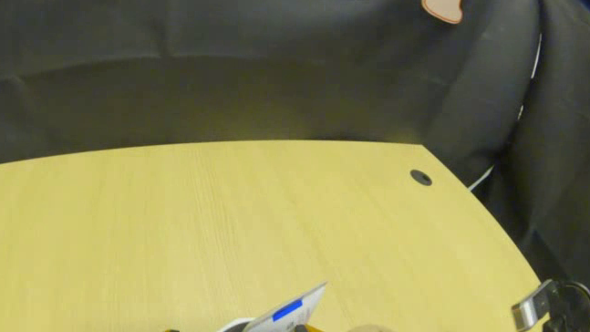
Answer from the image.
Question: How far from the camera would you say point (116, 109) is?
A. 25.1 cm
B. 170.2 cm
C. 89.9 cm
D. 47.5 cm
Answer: D

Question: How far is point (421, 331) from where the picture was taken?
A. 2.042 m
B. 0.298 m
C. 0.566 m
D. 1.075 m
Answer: B

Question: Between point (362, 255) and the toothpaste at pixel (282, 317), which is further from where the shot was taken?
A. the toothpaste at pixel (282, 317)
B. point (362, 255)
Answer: B

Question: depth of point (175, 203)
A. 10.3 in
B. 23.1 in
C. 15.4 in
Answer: C

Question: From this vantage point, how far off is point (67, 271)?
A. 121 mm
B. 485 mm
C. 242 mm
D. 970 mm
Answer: C

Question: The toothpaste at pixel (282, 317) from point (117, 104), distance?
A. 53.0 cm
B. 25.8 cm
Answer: A

